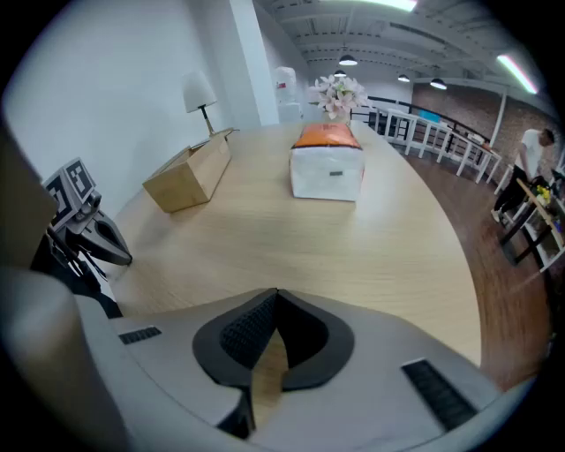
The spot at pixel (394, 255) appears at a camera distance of 11.6 cm.
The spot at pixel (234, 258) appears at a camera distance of 14.3 cm.
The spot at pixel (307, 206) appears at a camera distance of 18.2 cm.
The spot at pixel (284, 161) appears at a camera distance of 29.8 cm.
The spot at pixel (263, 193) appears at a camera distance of 22.0 cm.
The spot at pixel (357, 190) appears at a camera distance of 16.3 cm.
